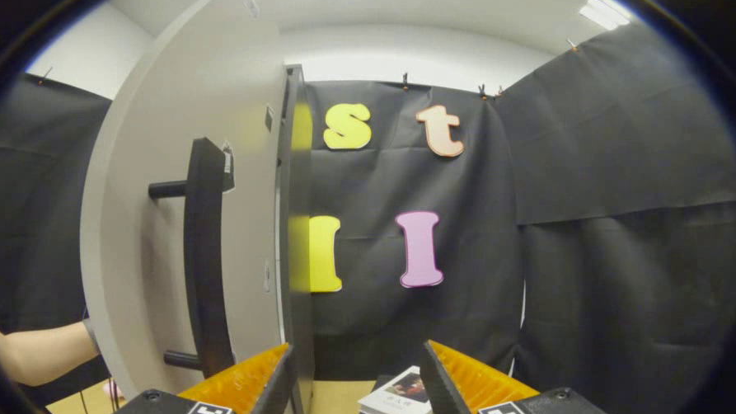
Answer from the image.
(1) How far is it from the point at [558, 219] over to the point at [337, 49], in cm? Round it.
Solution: 143
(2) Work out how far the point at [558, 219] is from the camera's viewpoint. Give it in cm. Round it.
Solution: 75
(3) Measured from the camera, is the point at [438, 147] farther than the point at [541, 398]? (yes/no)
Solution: yes
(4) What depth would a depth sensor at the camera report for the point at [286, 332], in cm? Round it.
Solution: 40
